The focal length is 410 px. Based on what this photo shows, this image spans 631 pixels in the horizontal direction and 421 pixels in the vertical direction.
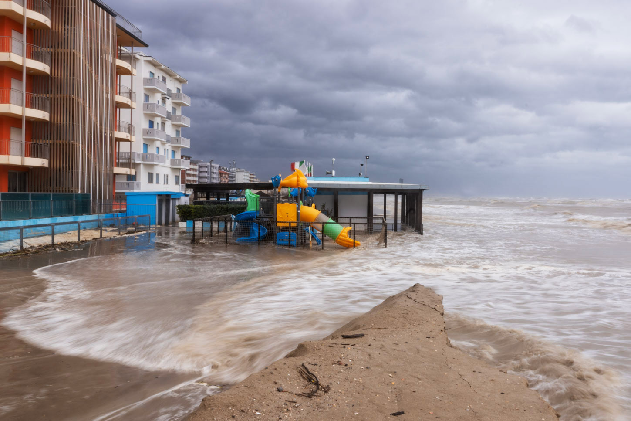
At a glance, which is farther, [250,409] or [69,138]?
[69,138]

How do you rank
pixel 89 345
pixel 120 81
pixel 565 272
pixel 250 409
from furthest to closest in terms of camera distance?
pixel 120 81 > pixel 565 272 > pixel 89 345 > pixel 250 409

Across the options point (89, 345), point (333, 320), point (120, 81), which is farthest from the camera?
point (120, 81)

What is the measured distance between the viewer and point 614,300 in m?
8.33

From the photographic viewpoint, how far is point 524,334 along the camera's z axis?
237 inches

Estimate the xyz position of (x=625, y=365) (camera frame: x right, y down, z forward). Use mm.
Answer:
(3754, 1877, 4961)

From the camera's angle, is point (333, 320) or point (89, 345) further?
point (333, 320)

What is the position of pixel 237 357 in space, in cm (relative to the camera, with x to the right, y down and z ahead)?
(-103, 193, 539)

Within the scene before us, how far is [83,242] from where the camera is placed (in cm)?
1716

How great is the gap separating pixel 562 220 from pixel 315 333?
44515mm

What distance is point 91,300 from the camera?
812 cm

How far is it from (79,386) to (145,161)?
39148 millimetres

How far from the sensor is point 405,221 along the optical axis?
29484 millimetres

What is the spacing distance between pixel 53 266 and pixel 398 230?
1926cm

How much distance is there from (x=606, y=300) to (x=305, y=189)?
517 inches

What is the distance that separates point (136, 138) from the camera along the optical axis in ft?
133

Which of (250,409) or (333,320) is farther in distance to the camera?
(333,320)

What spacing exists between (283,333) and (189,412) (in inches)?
104

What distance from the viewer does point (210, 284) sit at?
9.88 m

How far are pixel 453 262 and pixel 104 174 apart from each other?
77.0 feet

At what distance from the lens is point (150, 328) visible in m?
6.48

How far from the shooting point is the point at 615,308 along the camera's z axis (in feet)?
25.2

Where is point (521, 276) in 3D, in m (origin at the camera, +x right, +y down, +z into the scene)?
(5.57, 1.78, 11.08)
